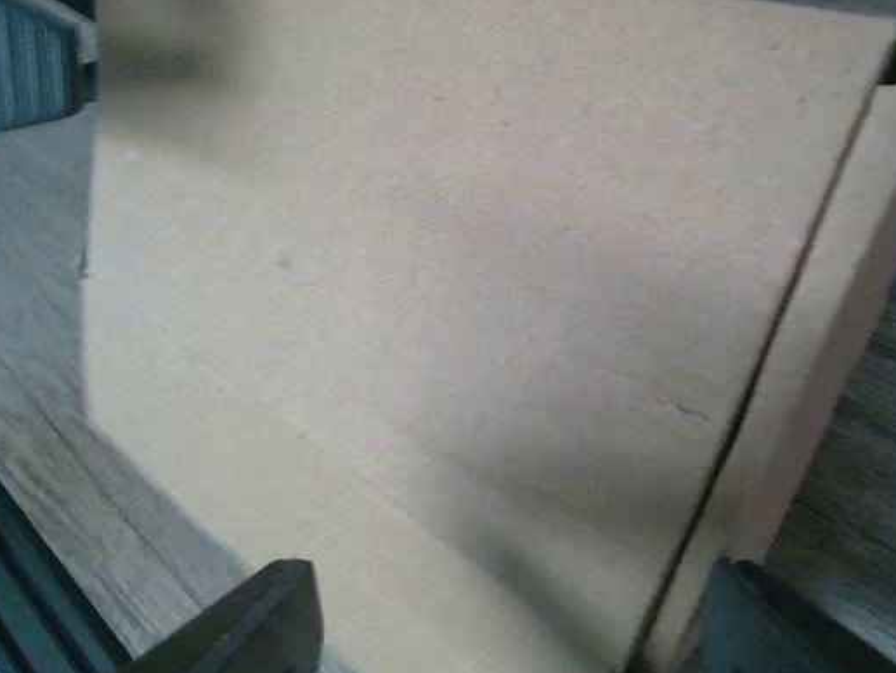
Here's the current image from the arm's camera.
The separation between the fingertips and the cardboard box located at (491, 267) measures 5.0 centimetres.
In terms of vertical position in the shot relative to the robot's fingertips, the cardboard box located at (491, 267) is further up.
